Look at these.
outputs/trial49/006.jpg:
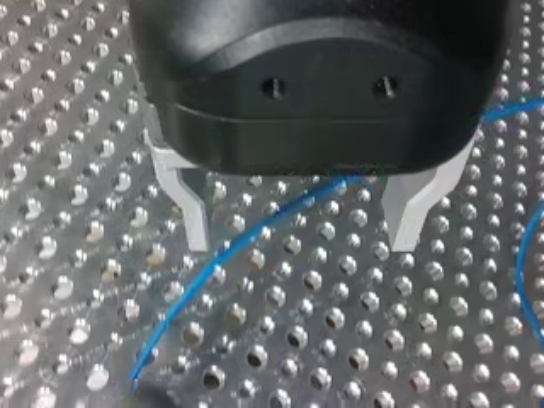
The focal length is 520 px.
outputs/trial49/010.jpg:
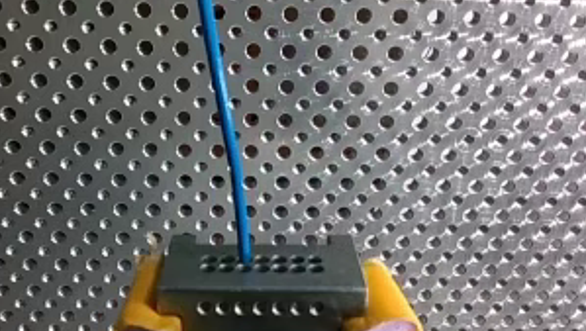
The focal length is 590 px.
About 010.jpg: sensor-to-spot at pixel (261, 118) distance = 14 inches.
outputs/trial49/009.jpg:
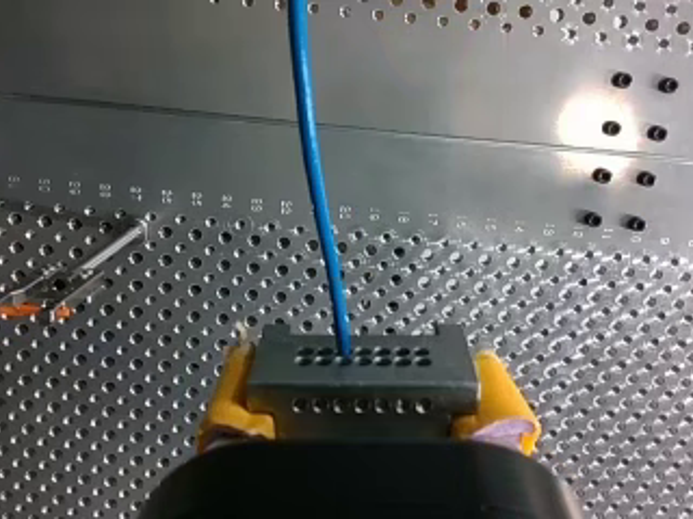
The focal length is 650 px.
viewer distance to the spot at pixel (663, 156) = 17 inches.
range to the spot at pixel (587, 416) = 19 inches.
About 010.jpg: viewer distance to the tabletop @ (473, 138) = 14 inches.
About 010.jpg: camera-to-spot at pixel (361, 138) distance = 14 inches.
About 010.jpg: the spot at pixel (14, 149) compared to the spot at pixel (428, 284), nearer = The spot at pixel (14, 149).
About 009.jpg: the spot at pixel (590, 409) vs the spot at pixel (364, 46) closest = The spot at pixel (364, 46).
